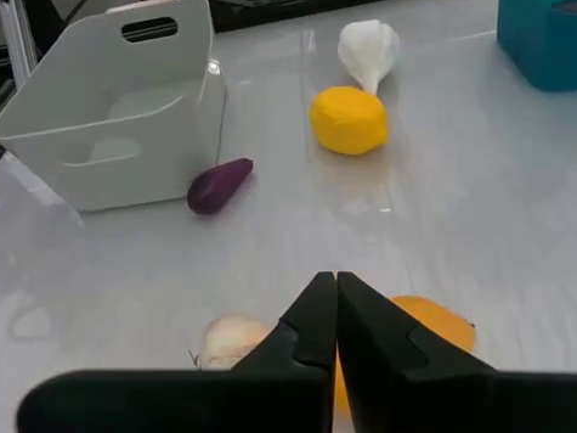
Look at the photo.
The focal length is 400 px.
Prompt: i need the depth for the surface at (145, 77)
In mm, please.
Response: 431 mm

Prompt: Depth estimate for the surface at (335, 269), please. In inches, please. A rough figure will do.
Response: 10 in

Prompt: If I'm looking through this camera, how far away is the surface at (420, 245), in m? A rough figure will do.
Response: 0.25 m

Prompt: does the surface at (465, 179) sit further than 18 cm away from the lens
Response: yes

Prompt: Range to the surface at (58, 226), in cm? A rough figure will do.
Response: 33 cm

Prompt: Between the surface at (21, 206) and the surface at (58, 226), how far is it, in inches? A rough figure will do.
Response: 2 in

